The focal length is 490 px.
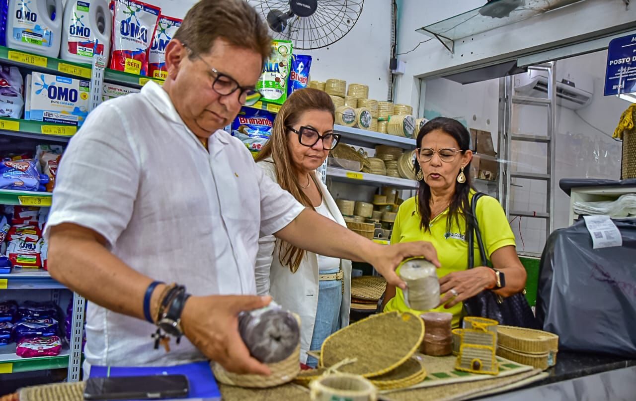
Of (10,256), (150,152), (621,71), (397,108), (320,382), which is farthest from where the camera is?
(397,108)

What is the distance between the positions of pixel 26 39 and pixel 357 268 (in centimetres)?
271

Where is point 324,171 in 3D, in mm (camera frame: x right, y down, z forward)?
(46, -196, 3350)

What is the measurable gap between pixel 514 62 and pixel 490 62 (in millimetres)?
203

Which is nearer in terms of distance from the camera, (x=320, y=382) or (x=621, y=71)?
(x=320, y=382)

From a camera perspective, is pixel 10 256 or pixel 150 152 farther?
pixel 10 256

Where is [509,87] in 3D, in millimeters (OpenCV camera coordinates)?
(1796, -1055, 4578)

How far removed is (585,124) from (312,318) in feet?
11.4

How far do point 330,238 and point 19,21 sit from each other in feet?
6.87

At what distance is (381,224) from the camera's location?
4211 mm

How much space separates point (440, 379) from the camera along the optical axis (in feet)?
3.85

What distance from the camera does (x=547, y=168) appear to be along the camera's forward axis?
4.27 metres

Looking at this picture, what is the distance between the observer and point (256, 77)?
4.09 feet

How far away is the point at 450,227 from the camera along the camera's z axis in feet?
6.50

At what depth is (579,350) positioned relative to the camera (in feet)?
5.66

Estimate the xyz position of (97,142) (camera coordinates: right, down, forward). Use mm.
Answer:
(-462, -122, 1021)

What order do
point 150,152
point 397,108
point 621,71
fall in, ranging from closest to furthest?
point 150,152 < point 621,71 < point 397,108

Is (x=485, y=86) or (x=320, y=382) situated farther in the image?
(x=485, y=86)

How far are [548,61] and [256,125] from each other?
2.45 meters

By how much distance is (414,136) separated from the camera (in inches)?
163

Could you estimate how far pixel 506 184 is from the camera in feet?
14.5

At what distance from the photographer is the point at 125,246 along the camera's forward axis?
3.59 feet

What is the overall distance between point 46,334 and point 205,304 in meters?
2.23
